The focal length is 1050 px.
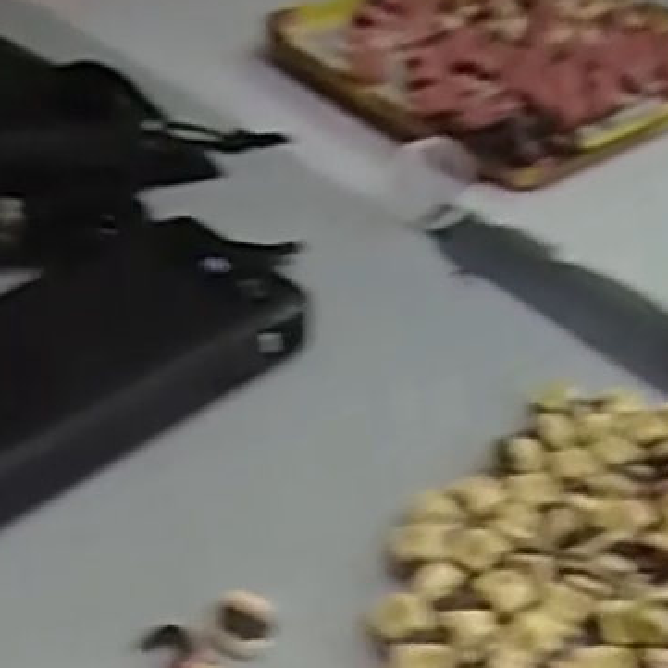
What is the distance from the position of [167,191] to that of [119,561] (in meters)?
0.196

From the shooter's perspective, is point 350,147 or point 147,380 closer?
point 147,380

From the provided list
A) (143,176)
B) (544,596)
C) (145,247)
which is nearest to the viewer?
(544,596)

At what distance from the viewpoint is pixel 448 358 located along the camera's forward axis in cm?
40.9

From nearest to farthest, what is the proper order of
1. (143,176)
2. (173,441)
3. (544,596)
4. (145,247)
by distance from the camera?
(544,596)
(173,441)
(145,247)
(143,176)

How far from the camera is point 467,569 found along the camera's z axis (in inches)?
11.93

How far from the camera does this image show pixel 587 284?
442 millimetres

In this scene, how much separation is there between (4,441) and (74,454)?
0.023 metres

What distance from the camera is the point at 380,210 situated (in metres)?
0.473

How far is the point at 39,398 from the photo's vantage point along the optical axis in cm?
32.0

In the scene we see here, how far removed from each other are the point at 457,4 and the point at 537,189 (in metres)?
0.173

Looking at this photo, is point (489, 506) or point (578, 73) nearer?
point (489, 506)

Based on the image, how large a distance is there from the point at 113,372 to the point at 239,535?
65 mm

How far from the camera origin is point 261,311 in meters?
0.373

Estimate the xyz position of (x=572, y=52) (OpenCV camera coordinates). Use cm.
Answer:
(13.0, -15.2, 57.8)

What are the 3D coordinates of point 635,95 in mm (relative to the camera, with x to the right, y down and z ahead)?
(160, -126, 559)

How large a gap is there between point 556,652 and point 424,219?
0.238 meters

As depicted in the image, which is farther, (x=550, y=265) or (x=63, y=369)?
(x=550, y=265)

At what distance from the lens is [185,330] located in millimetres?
365

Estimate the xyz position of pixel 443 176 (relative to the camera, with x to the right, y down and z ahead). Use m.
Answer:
(0.049, -0.070, 0.476)

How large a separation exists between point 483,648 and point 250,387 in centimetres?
13.5

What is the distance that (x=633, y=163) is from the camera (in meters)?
0.525

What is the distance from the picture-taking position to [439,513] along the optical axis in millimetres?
319
